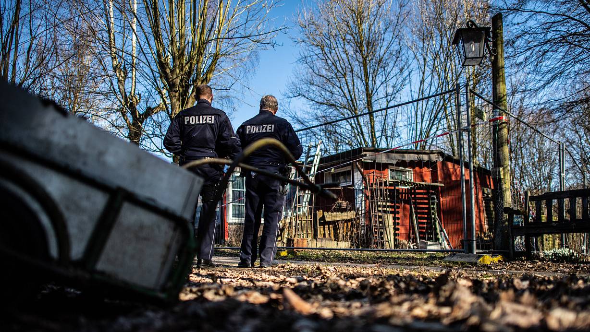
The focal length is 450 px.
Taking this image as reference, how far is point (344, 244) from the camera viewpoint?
1273cm

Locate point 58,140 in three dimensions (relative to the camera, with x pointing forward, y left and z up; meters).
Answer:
(1.80, 0.94, 0.10)

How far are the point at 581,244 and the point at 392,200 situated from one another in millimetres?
5195

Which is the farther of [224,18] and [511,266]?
[224,18]

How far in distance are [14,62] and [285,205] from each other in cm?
1028

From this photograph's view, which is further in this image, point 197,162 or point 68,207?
point 197,162

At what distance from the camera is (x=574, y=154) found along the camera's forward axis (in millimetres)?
23375

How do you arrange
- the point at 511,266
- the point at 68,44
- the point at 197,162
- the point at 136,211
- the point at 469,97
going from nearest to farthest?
the point at 136,211 < the point at 197,162 < the point at 511,266 < the point at 469,97 < the point at 68,44

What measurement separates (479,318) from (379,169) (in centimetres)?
1203

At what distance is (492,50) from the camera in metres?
9.23

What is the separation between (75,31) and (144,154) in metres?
8.46

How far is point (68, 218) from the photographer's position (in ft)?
5.94

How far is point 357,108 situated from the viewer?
25969mm

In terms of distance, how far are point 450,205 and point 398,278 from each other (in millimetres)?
10182

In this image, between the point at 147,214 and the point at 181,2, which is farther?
the point at 181,2

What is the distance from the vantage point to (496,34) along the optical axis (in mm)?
9297

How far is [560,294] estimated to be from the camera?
2.64 m

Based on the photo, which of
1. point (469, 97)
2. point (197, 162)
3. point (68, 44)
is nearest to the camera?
point (197, 162)

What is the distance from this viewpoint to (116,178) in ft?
6.45

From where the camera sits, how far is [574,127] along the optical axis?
17703mm

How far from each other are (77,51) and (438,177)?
1019cm

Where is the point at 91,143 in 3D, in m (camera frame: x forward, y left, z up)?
(1.91, 0.86, 0.09)

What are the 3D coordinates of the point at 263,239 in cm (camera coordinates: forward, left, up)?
(590, 42, -96)
